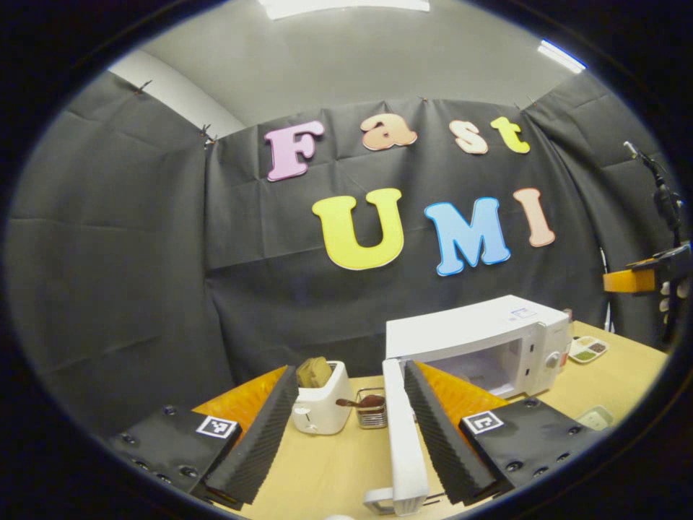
Question: Depth to the surface at <437, 353>, please. Use centimetres. Digits only.
Answer: 40

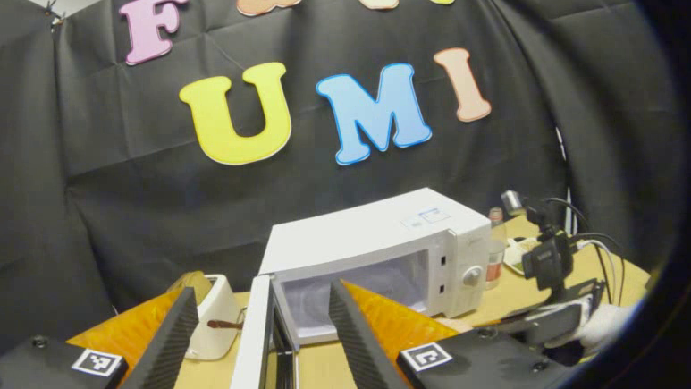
Question: Depth to the microwave @ <391, 237>, please. Use centimetres. Digits only.
Answer: 53

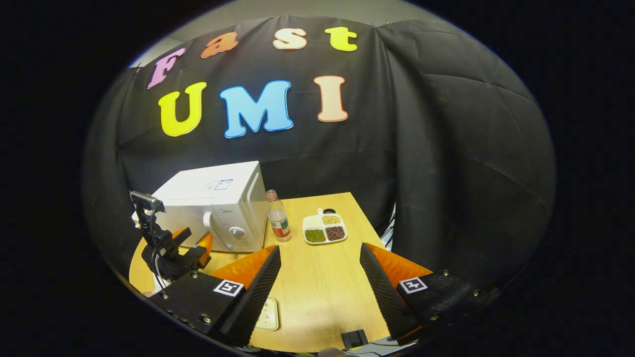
Question: Depth to the bottle @ <278, 217>, please. Use centimetres. Digits only.
Answer: 45

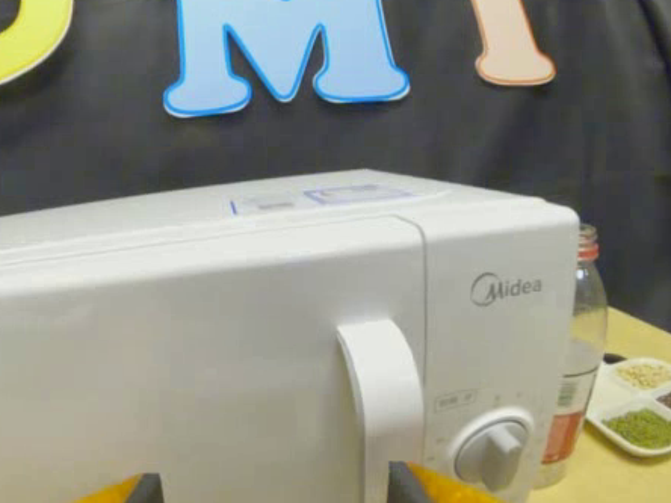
Question: Depth to the white microwave oven @ <148, 393>, please. Use centimetres. Digits only.
Answer: 16

